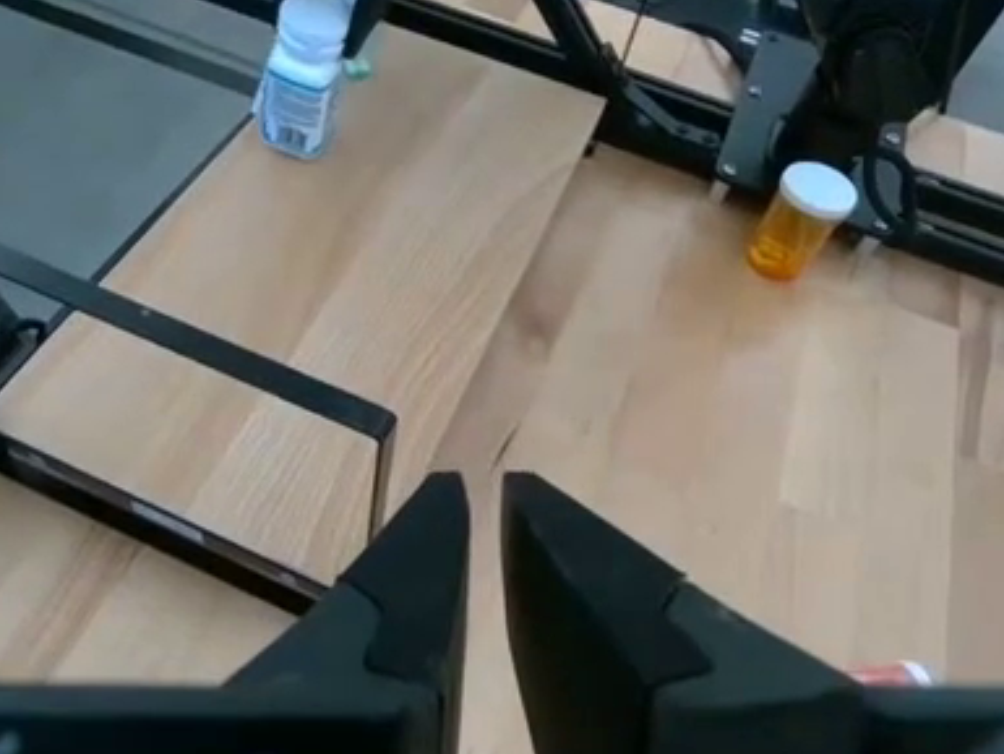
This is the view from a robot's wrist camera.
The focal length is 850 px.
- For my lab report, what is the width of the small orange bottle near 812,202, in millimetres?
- 38mm
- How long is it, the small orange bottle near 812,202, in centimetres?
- 7.5cm
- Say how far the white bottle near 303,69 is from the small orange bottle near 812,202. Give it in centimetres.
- 31.6cm
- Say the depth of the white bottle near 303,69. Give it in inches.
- 18.4in
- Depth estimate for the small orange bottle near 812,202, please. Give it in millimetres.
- 514mm
